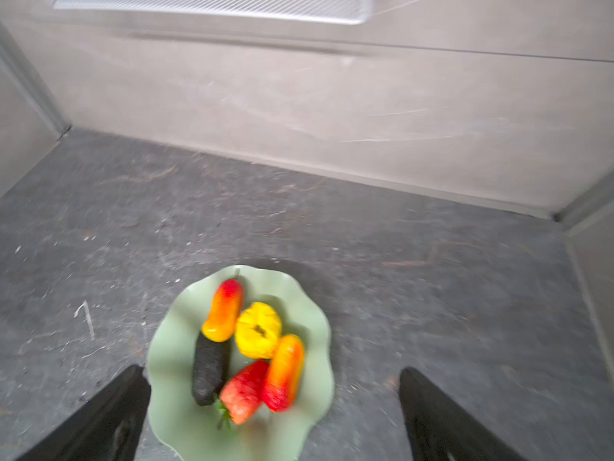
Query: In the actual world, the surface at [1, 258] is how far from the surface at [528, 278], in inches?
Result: 36.3 in
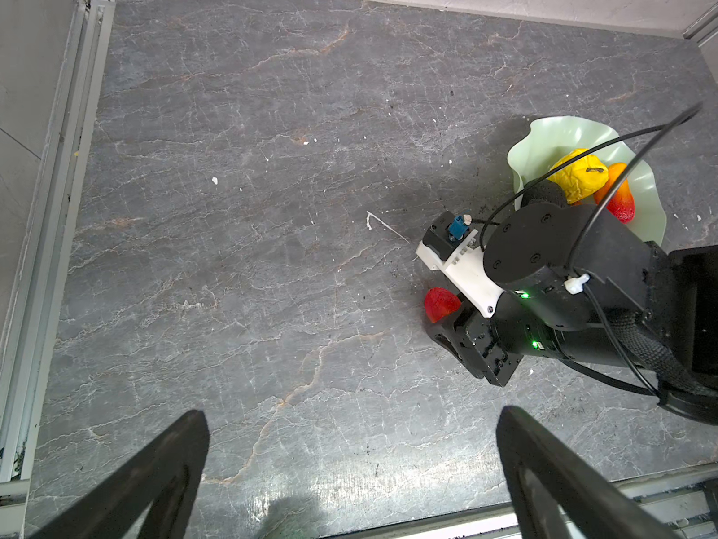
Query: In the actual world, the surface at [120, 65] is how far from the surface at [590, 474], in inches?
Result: 22.4 in
